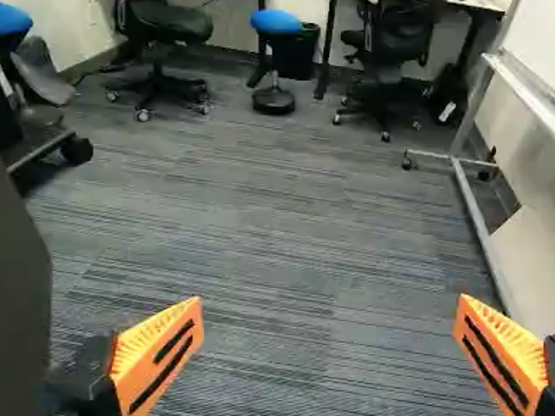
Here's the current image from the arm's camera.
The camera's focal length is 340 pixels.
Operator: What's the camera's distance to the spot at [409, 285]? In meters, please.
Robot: Approximately 1.297 meters
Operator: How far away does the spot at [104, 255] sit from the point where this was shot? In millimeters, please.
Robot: Approximately 1374 millimeters
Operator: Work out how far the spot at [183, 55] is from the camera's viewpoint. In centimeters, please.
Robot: Approximately 327.7 centimeters
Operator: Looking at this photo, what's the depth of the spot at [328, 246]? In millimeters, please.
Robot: Approximately 1454 millimeters
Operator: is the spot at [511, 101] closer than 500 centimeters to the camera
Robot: Yes
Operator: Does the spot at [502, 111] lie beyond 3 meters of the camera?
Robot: No
